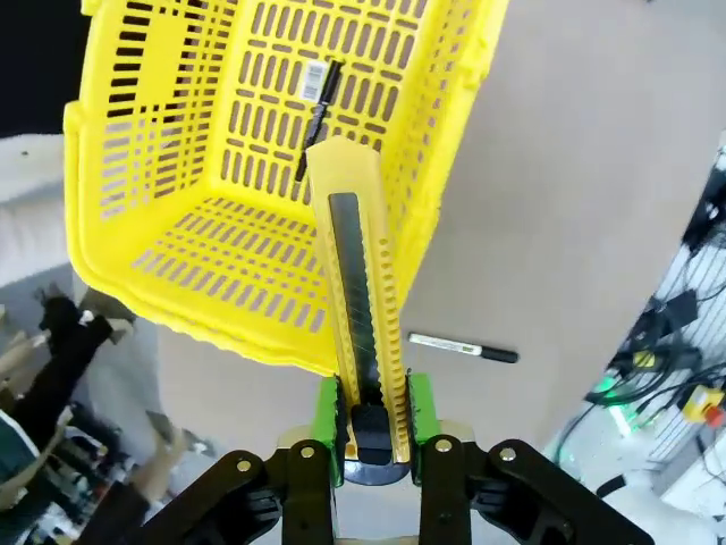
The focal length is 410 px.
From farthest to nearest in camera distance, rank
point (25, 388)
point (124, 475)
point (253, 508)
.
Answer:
point (124, 475) → point (25, 388) → point (253, 508)

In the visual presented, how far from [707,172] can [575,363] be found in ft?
0.964

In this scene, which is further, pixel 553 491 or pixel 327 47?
pixel 327 47

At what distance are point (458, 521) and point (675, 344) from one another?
71.3 centimetres

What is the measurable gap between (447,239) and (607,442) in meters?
0.503

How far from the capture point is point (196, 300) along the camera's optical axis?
0.960ft

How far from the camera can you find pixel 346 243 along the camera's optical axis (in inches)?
4.72

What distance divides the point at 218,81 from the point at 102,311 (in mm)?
1783

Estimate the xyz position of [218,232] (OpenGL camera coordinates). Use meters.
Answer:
(-0.133, 0.040, -0.367)

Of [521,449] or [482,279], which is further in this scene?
[482,279]

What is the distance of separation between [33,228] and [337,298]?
17.12 inches

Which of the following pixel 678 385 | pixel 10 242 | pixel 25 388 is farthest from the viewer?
pixel 25 388

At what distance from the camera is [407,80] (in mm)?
354

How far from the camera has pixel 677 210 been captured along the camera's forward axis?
367 mm

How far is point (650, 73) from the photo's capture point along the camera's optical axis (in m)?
0.312

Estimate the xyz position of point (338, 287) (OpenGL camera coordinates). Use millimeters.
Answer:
(-7, -4, -127)

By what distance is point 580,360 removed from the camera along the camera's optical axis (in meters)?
0.467

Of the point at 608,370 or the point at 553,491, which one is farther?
the point at 608,370

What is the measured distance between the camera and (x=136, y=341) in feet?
5.720

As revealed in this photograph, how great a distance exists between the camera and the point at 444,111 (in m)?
0.211

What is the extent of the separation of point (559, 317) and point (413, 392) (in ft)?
1.257

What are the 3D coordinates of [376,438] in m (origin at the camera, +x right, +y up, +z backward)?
(0.005, -0.059, -0.141)

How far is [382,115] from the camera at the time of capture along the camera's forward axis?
1.235ft
